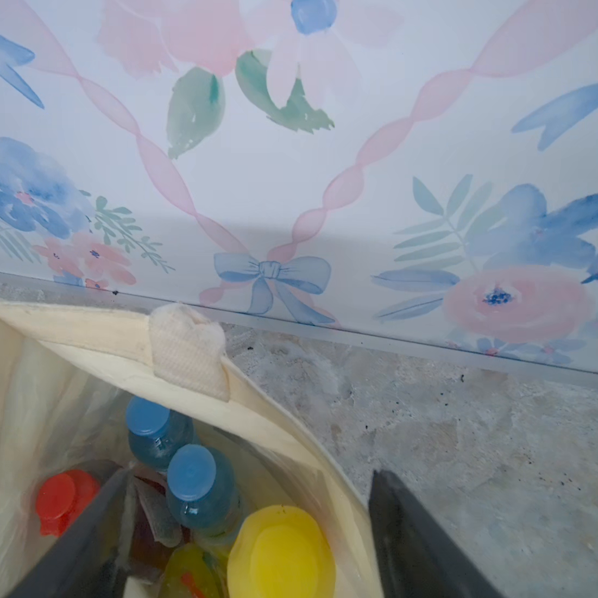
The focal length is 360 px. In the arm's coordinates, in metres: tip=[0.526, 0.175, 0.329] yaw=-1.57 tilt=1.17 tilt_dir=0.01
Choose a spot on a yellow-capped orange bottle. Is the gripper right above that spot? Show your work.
Yellow-capped orange bottle: pixel (281, 554)
Where the gripper would land: (267, 540)
Offset right in the image ≈ 0.006 m
Offset up in the image ≈ -0.005 m
Image right, in the arm's axes = (cos(yaw), sin(yaw)) = (cos(-1.57), sin(-1.57)) = (0.001, -1.000)
Image up, in the arm's axes = (-sin(yaw), cos(yaw)) = (1.000, 0.001)
Move = offset right × image right + offset up × image up = 0.006 × (0.001, -1.000) + (-0.005) × (1.000, 0.001) = (-0.005, -0.006) m
New position = tip + move = (0.526, 0.175) + (-0.005, -0.006) = (0.521, 0.169) m
Distance to move = √((-0.005)² + (-0.006)²) = 0.008 m
Lined up (within 0.02 m)? 0.008 < 0.02, so yes
